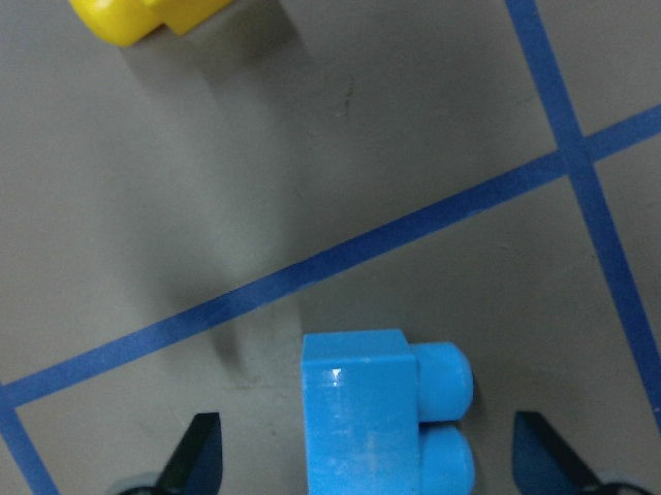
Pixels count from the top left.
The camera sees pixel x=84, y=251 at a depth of 0.18 m.
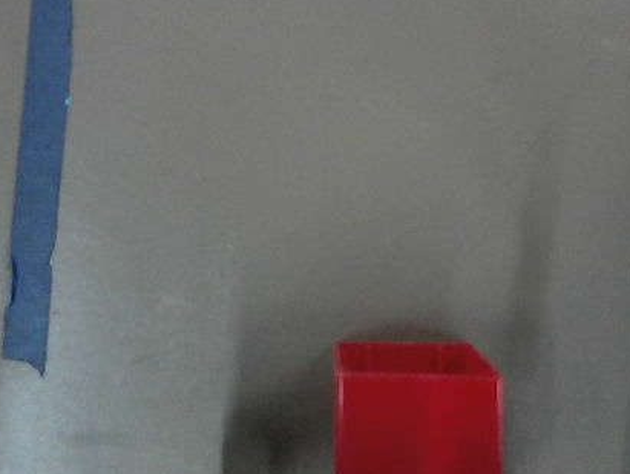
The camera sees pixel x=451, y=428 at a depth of 0.13 m.
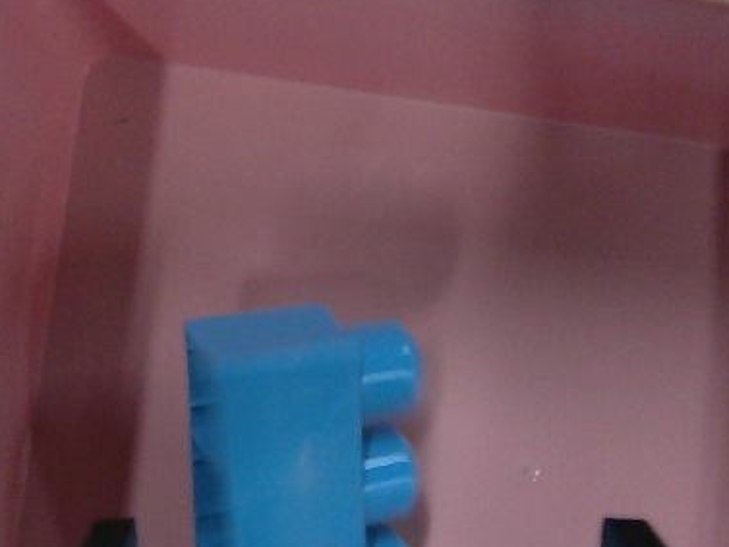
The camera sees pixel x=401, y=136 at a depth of 0.28 m.
